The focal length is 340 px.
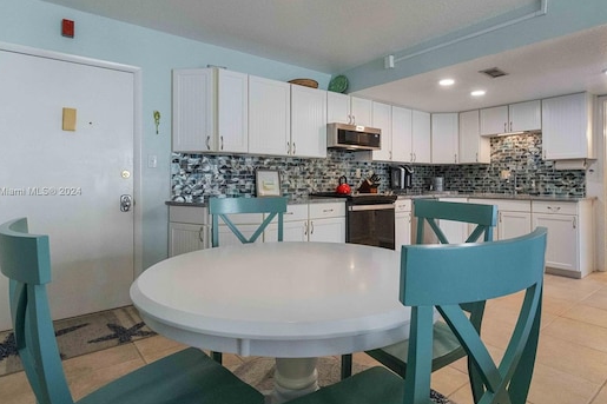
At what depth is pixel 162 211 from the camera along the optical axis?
3108mm

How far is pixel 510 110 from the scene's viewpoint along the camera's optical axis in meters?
4.48

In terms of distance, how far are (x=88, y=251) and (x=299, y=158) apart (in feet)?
7.42

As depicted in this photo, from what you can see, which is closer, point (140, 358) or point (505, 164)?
point (140, 358)

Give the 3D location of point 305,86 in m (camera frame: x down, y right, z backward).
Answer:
(-1.26, 0.03, -3.72)

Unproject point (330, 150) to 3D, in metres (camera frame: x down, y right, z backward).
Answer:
(-0.65, 0.34, -4.29)

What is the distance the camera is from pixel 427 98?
424 cm

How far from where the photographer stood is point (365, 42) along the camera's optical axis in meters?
3.27

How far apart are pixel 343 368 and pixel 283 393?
0.36 metres

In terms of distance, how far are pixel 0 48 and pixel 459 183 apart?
555 centimetres

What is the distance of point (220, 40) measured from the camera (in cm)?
321

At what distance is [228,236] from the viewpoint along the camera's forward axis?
2940mm

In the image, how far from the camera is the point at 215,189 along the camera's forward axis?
342cm

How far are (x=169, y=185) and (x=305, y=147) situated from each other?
4.76 feet

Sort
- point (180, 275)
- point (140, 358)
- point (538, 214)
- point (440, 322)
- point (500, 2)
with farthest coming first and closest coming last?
1. point (538, 214)
2. point (500, 2)
3. point (140, 358)
4. point (440, 322)
5. point (180, 275)

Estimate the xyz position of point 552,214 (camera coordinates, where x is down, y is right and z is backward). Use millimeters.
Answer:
(146, 2886, -3969)

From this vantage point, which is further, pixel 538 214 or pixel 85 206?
pixel 538 214

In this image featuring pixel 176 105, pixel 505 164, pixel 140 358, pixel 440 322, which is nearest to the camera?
pixel 440 322

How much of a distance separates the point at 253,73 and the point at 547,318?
345cm

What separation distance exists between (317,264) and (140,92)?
2497mm

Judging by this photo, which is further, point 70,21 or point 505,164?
point 505,164

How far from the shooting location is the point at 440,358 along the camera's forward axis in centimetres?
119

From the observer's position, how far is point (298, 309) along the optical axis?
2.78 ft
